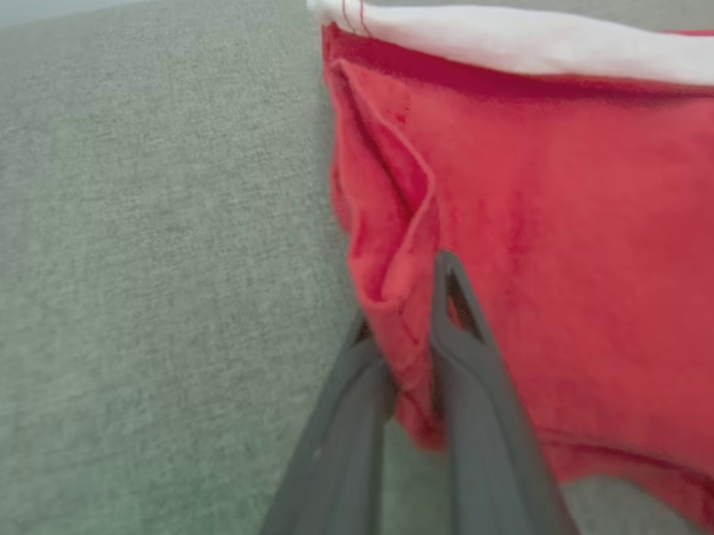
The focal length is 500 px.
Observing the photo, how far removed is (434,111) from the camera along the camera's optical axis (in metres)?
0.153

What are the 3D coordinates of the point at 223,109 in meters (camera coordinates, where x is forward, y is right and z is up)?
(0.169, -0.044, 0.053)

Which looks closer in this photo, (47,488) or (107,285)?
(47,488)

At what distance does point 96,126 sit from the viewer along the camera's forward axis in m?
0.165

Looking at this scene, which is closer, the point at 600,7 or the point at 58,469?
the point at 58,469

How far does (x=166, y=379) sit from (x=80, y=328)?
0.086 ft

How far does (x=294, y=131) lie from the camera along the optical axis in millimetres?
162

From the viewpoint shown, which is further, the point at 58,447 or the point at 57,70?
the point at 57,70

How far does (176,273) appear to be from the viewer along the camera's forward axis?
5.14 inches

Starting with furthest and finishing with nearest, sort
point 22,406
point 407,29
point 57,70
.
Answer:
1. point 57,70
2. point 407,29
3. point 22,406

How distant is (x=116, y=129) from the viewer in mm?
164

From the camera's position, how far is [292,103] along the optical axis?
0.171m

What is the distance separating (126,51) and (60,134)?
0.050m

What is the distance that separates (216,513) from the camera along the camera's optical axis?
100mm

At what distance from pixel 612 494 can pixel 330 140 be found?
0.122m

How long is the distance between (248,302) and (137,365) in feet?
0.090

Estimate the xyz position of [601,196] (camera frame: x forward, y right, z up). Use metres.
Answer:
(0.130, 0.067, 0.020)

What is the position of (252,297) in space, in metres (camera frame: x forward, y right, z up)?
(0.126, -0.025, -0.007)

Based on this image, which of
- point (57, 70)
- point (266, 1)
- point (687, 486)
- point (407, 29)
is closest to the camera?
point (687, 486)

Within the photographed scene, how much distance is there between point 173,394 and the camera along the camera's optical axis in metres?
0.113

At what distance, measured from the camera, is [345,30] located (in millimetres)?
166

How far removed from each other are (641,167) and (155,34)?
0.186m
